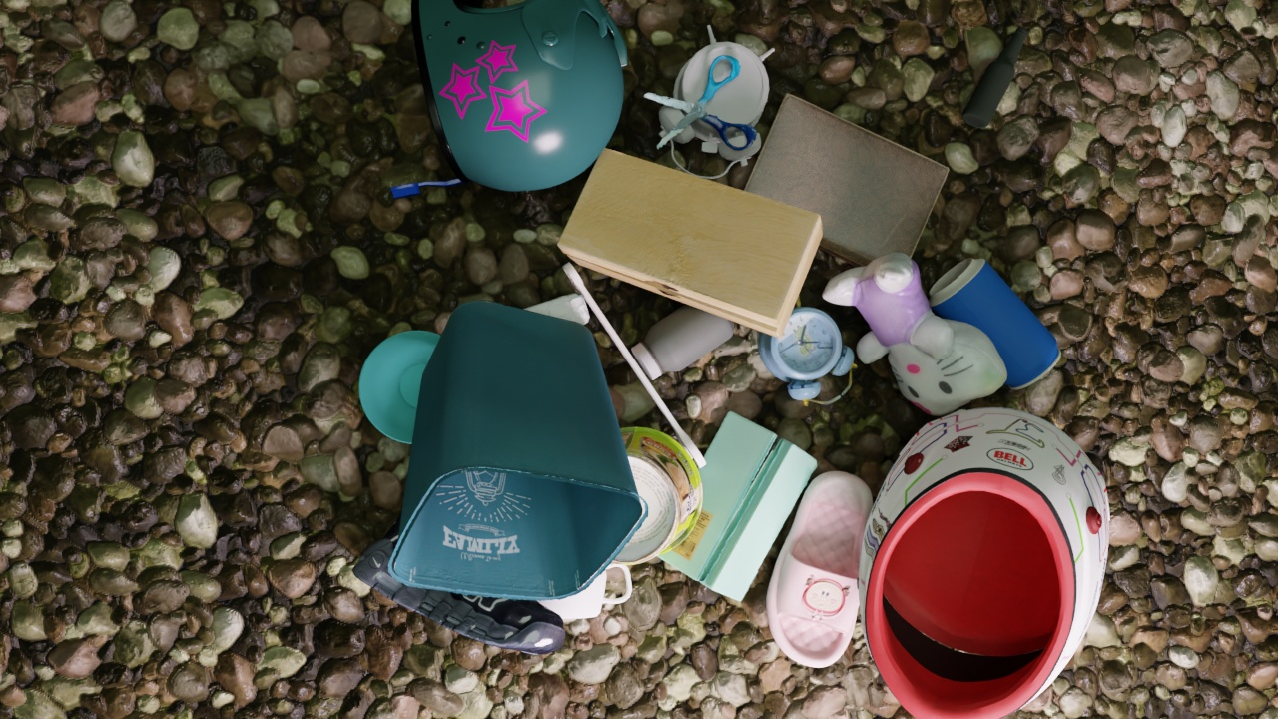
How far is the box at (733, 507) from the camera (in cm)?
103.9
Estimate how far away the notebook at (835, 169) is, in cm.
104.9
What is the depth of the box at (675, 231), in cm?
96.6
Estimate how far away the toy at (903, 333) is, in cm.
100.5
